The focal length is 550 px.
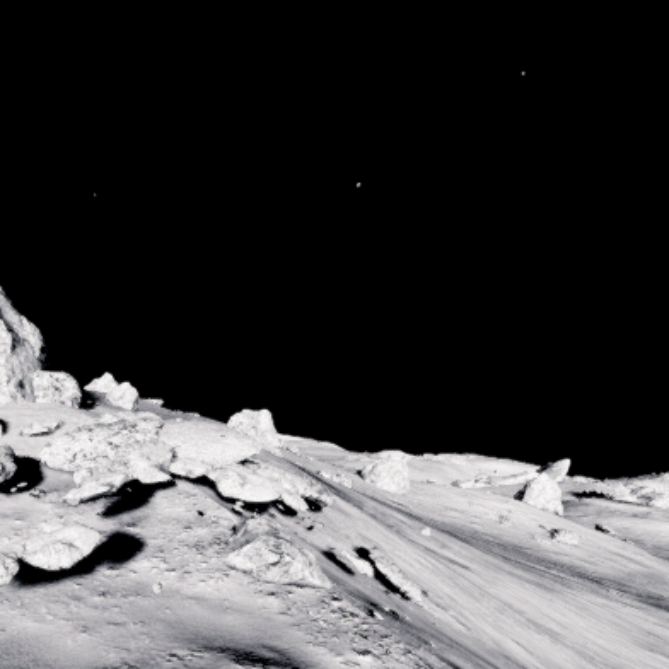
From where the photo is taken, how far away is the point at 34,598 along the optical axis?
4.12m

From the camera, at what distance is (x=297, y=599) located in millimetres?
5020

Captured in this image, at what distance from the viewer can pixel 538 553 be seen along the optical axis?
32.7 m

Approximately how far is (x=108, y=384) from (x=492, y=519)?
29.1 metres

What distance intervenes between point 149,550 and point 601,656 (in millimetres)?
12350

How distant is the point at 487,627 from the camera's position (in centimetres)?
962

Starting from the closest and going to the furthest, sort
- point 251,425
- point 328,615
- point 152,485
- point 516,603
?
point 328,615 < point 152,485 < point 516,603 < point 251,425

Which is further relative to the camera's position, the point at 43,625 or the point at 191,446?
the point at 191,446

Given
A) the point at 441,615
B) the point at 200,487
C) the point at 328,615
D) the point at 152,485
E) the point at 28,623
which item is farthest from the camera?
the point at 441,615

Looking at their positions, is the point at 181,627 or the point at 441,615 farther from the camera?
the point at 441,615

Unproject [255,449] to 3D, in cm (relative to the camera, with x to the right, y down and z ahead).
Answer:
(-120, 175, 781)

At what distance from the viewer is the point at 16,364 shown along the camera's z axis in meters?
10.0

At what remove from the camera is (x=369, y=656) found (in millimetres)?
4258

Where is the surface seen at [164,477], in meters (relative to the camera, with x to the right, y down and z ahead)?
(-2.08, 1.76, 6.23)

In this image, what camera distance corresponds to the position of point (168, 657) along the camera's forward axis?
11.6ft

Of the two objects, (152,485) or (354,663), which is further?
(152,485)

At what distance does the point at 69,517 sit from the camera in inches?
232

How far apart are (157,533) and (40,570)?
1359 mm

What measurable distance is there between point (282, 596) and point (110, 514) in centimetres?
249

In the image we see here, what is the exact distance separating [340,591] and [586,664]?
864 cm

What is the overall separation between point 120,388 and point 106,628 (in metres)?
7.31

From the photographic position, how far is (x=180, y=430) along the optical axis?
25.6 feet

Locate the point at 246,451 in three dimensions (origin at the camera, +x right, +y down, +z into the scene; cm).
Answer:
(-132, 176, 772)
